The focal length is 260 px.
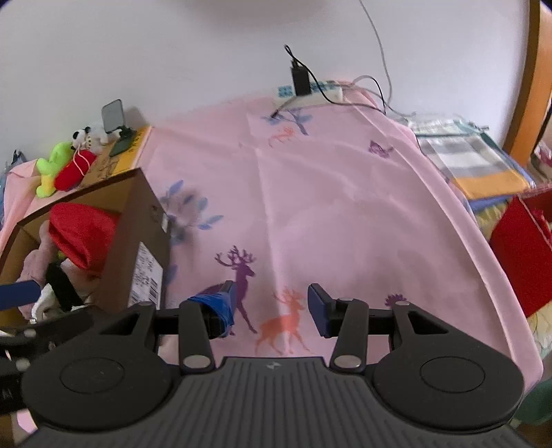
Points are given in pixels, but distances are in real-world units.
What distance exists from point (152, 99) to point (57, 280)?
0.547 metres

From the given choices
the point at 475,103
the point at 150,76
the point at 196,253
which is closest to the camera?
the point at 196,253

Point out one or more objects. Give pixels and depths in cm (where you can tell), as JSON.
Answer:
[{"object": "red plush", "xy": [74, 170], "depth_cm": 53.1}, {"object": "red box", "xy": [521, 251]}, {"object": "stand", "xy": [115, 120], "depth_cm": 53.9}, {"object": "green plush", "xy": [51, 167]}, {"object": "open cardboard box", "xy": [138, 206], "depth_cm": 27.4}, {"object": "small black-and-white plush", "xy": [82, 136], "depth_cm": 54.9}]

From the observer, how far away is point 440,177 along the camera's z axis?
348 millimetres

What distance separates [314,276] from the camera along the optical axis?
281 mm

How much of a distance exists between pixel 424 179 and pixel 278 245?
24.8 cm

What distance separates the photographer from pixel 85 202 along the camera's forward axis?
0.311 m

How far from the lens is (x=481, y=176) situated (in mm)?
453

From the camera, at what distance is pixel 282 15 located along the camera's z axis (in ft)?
1.551

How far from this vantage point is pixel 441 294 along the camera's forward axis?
235 mm

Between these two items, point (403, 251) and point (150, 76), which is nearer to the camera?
point (403, 251)

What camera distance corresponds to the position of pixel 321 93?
526 mm

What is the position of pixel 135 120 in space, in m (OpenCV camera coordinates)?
(-0.403, -0.306, 0.617)

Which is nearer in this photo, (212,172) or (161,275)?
(161,275)

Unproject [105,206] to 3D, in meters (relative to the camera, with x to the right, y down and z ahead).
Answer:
(-0.255, -0.030, 0.325)

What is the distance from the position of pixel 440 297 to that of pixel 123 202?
427mm

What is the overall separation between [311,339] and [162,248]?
22.0 cm

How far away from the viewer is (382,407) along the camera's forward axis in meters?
0.042
